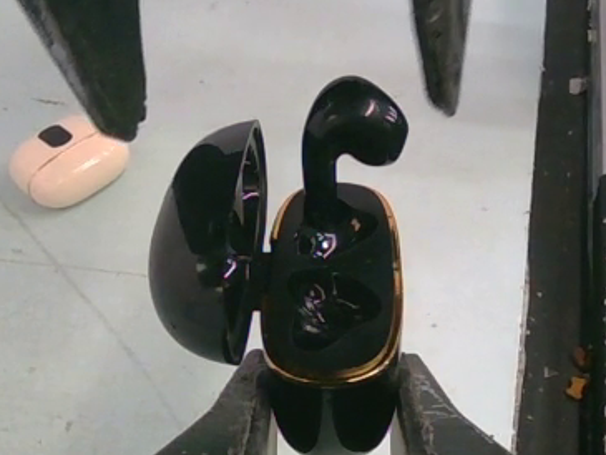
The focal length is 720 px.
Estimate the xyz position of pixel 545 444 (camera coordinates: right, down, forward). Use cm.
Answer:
(9.5, 8.5, 26.7)

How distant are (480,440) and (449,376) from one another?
0.618 feet

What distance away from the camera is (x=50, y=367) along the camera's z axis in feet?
0.968

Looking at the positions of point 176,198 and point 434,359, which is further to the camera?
point 434,359

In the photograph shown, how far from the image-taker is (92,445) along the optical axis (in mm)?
270

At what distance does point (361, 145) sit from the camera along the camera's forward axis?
0.426 feet

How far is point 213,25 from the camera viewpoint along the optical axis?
45.9cm

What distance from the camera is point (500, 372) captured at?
27.7cm

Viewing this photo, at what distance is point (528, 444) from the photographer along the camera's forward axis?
0.868 ft

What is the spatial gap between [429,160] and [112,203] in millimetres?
159

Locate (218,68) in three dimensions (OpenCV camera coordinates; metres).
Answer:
(-0.048, -0.091, 0.428)

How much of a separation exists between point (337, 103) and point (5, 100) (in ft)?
1.122

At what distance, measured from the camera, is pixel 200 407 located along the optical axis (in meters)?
0.277

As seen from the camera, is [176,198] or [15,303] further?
[15,303]

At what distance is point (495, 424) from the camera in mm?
262

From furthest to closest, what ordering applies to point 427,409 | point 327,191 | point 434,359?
point 434,359
point 327,191
point 427,409

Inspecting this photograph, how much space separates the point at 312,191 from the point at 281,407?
4.0 centimetres

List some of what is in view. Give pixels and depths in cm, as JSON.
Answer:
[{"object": "charging case", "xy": [327, 329], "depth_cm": 11.1}, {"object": "black stemmed earbud", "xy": [347, 130], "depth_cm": 12.9}]
